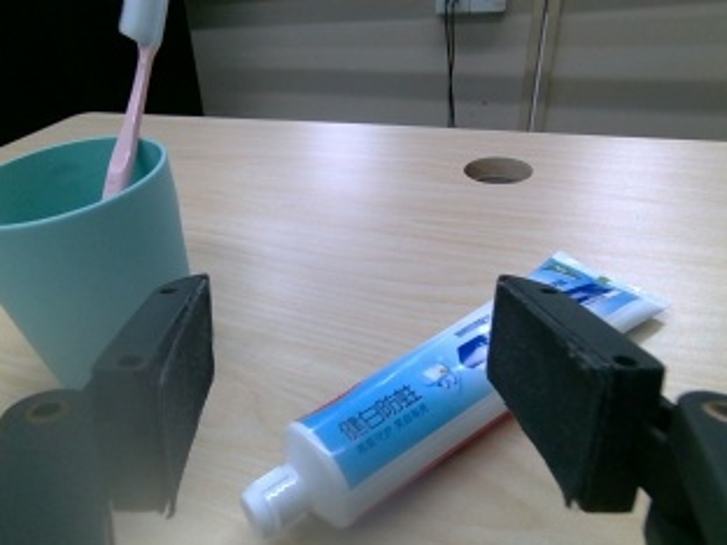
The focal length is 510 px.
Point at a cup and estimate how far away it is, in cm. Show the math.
Pixel: (73, 252)
Edges: (1, 300), (171, 182)
Size in the image = √((171 − 1)² + (300 − 182)²) = 207 px
Real size ≈ 7.8 cm
Distance from the camera = focal length × real size ÷ size in the image = 510 × 7.8 ÷ 207 = 19.2 cm
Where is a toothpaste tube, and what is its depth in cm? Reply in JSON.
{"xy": [371, 441], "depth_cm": 16.2}
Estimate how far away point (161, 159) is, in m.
0.202
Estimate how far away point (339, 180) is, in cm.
40.3
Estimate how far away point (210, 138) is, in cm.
52.3
